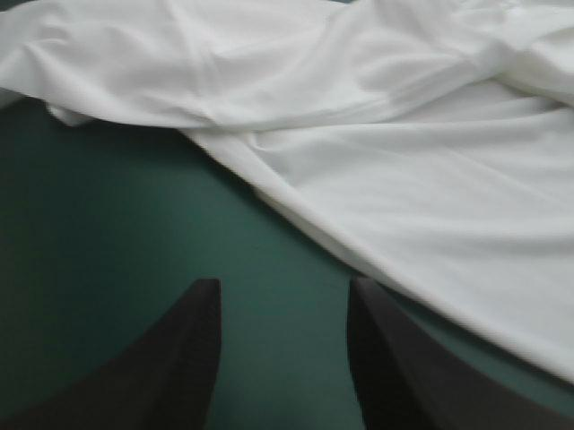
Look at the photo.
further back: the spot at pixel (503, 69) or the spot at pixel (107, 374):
the spot at pixel (503, 69)
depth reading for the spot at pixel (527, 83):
32 cm
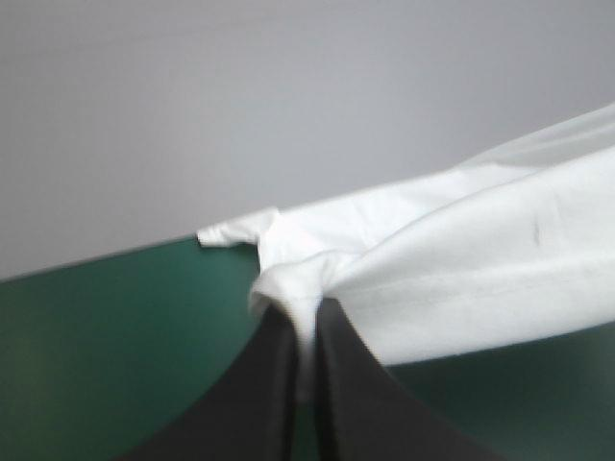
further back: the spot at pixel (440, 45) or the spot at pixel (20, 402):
the spot at pixel (440, 45)
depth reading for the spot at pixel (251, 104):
54 cm
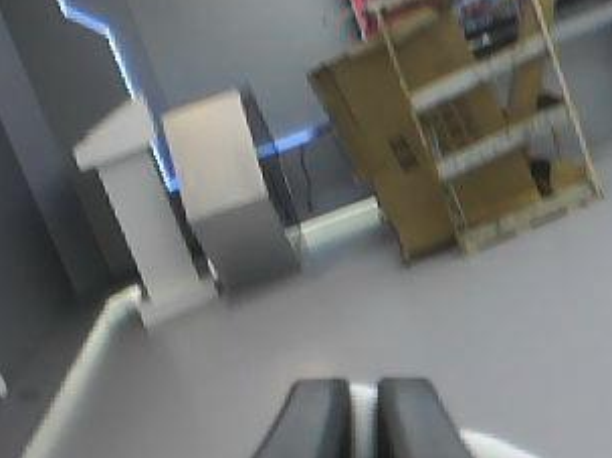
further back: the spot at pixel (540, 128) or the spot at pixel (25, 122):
the spot at pixel (25, 122)
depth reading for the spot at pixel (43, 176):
482 cm
